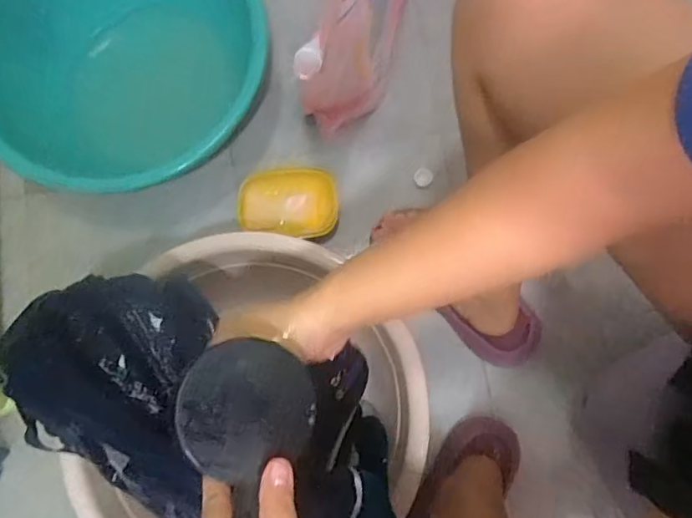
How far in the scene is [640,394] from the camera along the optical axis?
60.0 centimetres

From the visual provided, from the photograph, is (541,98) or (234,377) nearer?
(234,377)

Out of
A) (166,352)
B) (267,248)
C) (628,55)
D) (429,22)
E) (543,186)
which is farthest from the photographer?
(429,22)

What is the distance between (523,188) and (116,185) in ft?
1.76

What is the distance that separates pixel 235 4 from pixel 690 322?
656mm

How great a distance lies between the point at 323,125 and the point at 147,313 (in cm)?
39.5

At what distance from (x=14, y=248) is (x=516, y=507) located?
77.9cm

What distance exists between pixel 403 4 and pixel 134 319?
611mm

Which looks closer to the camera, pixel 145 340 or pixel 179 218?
pixel 145 340

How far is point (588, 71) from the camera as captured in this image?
0.40 m

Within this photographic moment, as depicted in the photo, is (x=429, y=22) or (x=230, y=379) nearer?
(x=230, y=379)

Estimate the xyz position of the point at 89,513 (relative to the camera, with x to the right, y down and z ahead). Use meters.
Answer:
(-0.272, 0.270, 0.595)

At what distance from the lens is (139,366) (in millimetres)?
478

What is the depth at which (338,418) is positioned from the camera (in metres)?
0.62

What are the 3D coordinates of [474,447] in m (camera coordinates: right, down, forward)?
(0.157, 0.231, 0.686)

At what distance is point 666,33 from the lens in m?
0.38

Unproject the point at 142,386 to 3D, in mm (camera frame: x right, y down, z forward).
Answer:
(-171, 107, 472)

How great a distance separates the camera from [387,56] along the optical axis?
0.77 m

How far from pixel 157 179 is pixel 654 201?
22.24 inches

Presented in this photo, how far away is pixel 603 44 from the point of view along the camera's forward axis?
39.1cm

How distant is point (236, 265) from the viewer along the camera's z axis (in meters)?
0.67

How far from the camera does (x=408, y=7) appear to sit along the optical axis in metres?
0.82

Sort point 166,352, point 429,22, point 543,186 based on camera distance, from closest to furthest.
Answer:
point 543,186
point 166,352
point 429,22
